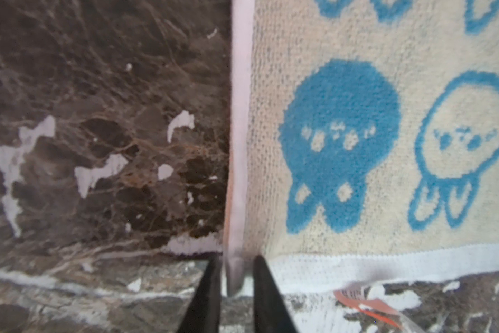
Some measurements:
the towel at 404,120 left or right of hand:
Right
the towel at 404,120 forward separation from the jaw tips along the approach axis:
21 millimeters
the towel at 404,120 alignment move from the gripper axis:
Right: 66 millimeters / up: 53 millimeters
